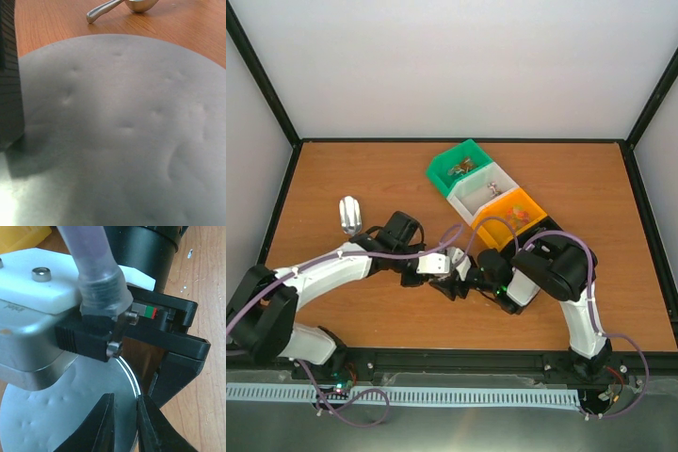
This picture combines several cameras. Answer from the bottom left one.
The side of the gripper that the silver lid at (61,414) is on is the left.
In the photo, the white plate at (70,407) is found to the left of the gripper.
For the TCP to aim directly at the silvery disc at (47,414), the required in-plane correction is four centimetres left and one centimetre down.
